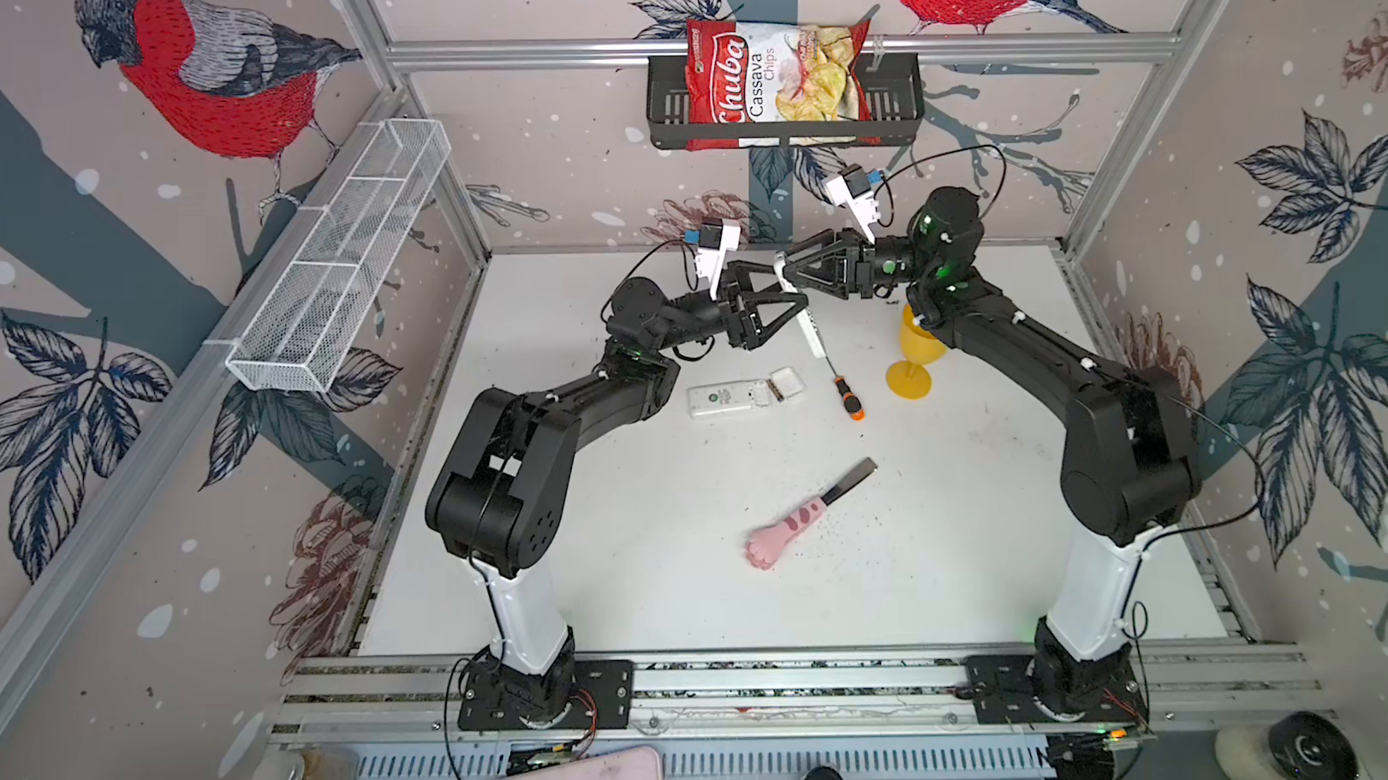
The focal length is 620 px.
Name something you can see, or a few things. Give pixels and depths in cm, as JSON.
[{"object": "red cassava chips bag", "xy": [750, 86], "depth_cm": 88.8}]
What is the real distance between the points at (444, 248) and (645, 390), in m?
0.676
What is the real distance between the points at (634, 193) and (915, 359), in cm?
60.4
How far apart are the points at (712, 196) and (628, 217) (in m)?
0.176
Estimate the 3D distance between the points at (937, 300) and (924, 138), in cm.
48.2
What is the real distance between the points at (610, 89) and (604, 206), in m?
0.251
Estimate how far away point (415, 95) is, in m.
1.010
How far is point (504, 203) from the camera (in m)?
1.203
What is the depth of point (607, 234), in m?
1.254
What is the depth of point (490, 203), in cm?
120.0
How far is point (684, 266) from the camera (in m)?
0.783
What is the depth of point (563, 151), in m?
1.120
